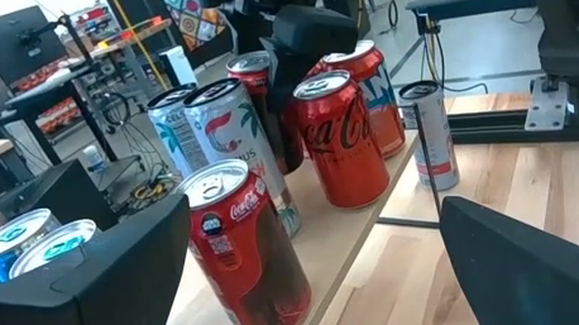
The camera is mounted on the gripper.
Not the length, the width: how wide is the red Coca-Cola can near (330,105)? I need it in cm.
6.0 centimetres.
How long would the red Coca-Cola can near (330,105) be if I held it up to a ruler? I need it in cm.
13.0 centimetres.
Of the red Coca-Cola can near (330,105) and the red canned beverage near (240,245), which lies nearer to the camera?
The red canned beverage.
